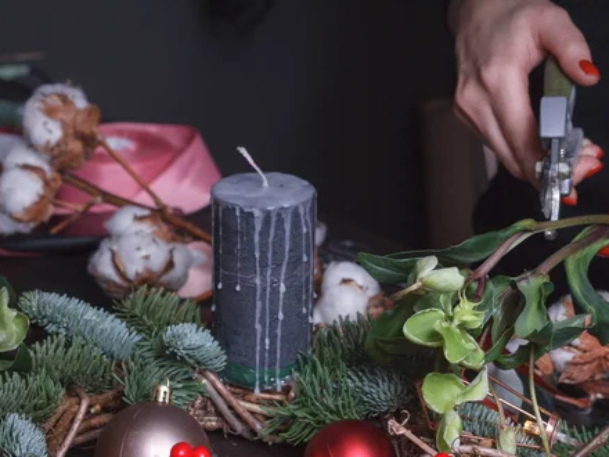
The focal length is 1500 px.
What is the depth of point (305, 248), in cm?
99.4
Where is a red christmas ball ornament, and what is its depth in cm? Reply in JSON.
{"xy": [346, 454], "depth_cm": 89.2}
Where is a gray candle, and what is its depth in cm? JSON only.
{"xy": [263, 274], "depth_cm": 98.2}
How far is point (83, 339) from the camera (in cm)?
101.0
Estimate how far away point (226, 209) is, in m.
0.97
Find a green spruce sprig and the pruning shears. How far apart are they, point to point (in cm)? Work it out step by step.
Green spruce sprig: at (80, 323), depth ≈ 101.5 cm
Pruning shears: at (557, 141), depth ≈ 102.8 cm
Gap across the image ≈ 34.8 cm
Depth gap = 102.8 - 101.5 = 1.3 cm
Straight-line distance = sqrt(gap across the image^2 + depth gap^2) = sqrt(34.8^2 + 1.3^2) = 34.8 cm
